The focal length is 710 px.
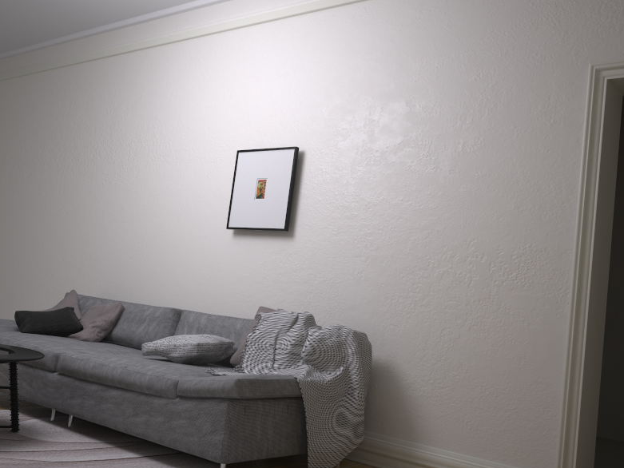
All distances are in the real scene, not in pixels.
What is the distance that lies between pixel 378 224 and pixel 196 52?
242 centimetres

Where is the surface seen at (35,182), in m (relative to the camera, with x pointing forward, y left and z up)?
(7.07, 2.69, 0.50)

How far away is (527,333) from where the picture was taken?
358 centimetres

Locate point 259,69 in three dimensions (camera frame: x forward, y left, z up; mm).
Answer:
(5240, 385, 1207)

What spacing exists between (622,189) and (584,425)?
391 cm

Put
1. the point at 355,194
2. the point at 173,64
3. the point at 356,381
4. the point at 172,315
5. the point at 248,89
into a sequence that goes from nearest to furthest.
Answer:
the point at 356,381 < the point at 355,194 < the point at 172,315 < the point at 248,89 < the point at 173,64

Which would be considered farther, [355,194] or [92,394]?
[355,194]

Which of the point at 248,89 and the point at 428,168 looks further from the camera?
the point at 248,89

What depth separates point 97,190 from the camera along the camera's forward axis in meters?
6.35

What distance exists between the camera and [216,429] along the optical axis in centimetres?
329

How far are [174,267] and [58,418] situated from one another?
147cm

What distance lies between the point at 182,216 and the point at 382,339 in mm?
2111

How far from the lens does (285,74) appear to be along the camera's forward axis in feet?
16.6

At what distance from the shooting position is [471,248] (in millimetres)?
3870

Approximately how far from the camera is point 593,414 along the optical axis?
3.49 m

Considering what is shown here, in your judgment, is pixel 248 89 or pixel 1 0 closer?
pixel 248 89

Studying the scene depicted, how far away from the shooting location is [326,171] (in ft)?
15.3

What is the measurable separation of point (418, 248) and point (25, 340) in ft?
8.41

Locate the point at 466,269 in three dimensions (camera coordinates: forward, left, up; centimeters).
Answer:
(387, -85, -20)

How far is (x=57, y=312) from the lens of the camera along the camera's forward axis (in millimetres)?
5243

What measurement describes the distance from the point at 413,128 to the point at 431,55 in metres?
0.46

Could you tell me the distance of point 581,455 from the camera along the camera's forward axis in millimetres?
3373

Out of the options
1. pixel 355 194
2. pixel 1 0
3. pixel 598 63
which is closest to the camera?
pixel 598 63
